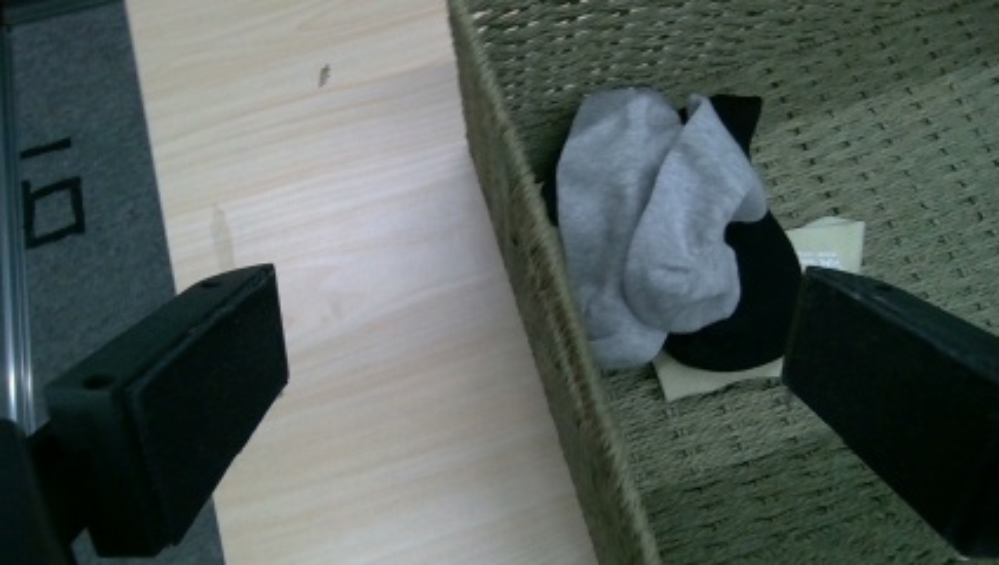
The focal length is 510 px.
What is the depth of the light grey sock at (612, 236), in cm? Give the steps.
Physical size ≈ 13.8 cm
Edge pixels: (602, 365), (624, 91)
Apparent size = sqrt((624 - 602)^2 + (365 - 91)^2) = 275 px
Distance = focal length * physical size / apparent size = 510 * 13.8 / 275 = 25.6 cm
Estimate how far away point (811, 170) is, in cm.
29.1
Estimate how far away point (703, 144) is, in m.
0.225
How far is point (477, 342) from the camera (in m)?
0.277
